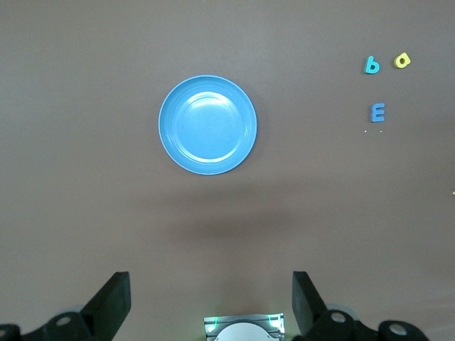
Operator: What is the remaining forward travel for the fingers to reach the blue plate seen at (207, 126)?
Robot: ~417mm
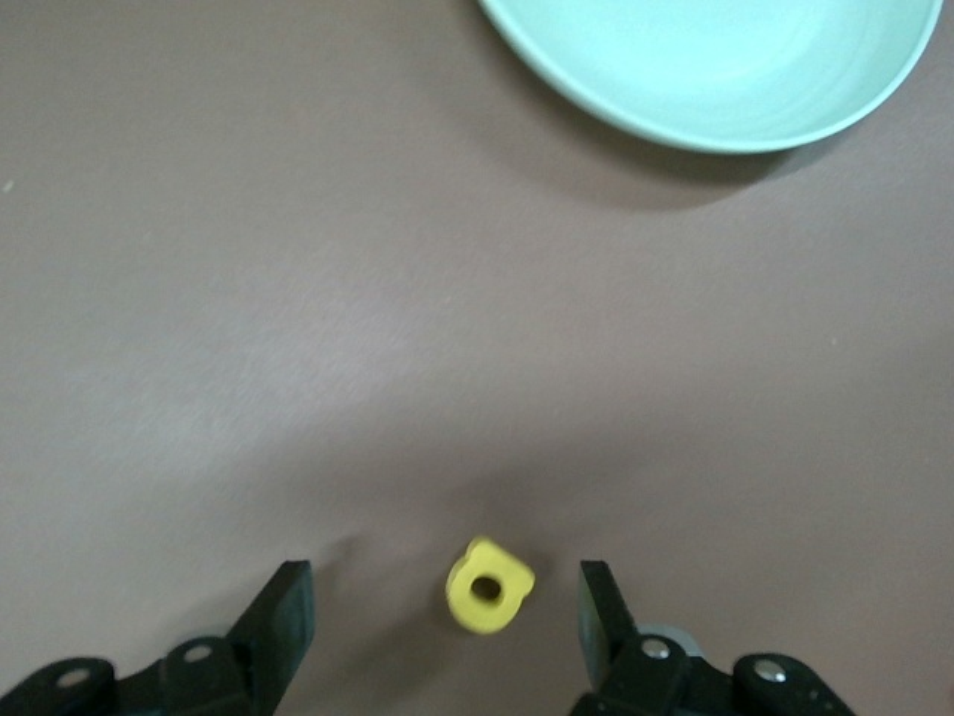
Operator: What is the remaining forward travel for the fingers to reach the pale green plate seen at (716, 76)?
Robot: ~74mm
